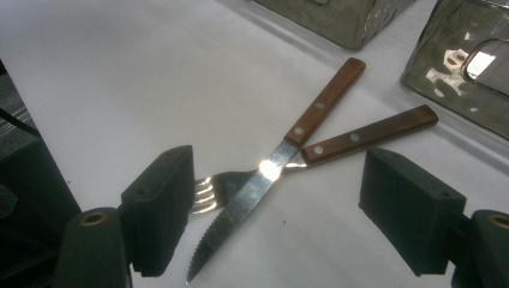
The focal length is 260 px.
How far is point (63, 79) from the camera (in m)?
0.255
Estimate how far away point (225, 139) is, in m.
0.200
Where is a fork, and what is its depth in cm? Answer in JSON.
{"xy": [216, 189], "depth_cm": 17.9}
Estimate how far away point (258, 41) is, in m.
0.252
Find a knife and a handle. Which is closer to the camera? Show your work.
Knife: pixel (234, 214), depth ≈ 16.5 cm
Handle: pixel (351, 71), depth ≈ 20.9 cm
Compare the depths: 16.5 < 20.9
Closer: knife
